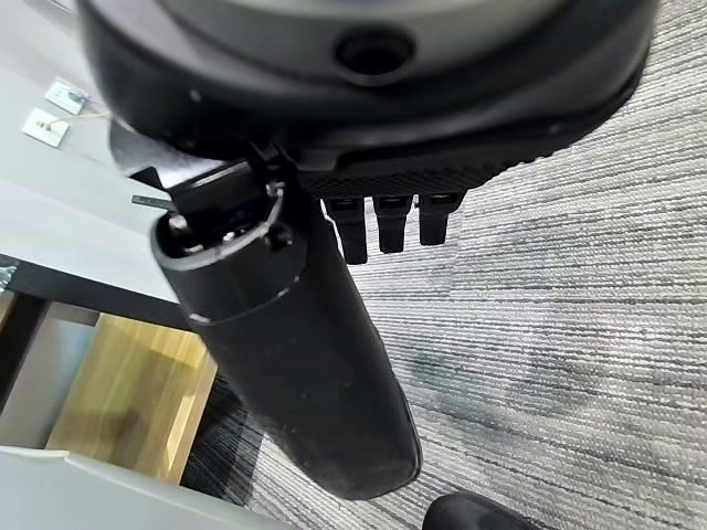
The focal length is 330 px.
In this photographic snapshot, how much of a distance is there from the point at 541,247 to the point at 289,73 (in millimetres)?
220

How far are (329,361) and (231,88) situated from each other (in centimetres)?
4.9

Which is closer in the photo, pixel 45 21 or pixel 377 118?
pixel 377 118

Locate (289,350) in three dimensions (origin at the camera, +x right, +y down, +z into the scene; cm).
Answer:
(-1.2, 1.5, 6.3)

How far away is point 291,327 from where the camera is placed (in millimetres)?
61

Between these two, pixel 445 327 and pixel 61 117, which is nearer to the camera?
pixel 445 327

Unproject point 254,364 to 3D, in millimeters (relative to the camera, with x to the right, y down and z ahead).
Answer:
(-19, 18, 64)

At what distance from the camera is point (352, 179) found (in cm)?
6.0

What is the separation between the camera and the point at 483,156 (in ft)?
0.175

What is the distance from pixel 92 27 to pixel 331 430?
0.080 m

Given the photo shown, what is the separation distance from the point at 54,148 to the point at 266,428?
1099 millimetres

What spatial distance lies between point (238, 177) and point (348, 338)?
3.7cm

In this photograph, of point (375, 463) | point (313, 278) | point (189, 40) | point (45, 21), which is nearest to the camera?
point (189, 40)

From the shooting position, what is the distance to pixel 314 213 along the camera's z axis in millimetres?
63

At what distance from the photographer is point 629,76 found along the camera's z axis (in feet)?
0.155

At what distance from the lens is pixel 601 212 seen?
201mm

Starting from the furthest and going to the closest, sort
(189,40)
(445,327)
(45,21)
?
(45,21) → (445,327) → (189,40)

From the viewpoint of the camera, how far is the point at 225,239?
56mm

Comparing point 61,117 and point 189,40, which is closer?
point 189,40

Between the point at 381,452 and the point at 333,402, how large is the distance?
0.087ft

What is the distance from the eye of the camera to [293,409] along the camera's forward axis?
72 mm

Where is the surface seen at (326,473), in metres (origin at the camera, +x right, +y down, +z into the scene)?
(-0.007, 0.052, 0.087)

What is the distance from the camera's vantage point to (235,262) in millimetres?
52
